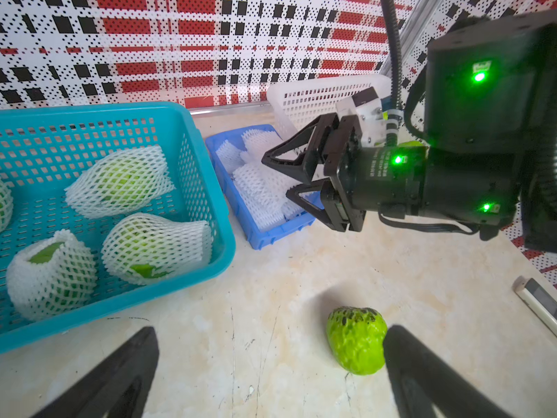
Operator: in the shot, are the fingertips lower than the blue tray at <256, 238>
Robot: Yes.
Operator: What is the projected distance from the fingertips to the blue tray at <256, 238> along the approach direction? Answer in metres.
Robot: Roughly 0.221 metres ahead of the tips.
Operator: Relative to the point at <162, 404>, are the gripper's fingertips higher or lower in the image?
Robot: The gripper's fingertips are higher in the image.
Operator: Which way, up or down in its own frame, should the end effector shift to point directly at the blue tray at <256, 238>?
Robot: Move the gripper down.
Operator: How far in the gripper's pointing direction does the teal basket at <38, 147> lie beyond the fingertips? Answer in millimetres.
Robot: Approx. 244 millimetres.
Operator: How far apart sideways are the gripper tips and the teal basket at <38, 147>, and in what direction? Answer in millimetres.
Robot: Maybe 303 millimetres left.
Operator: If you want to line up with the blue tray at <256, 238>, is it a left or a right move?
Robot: Should be left.
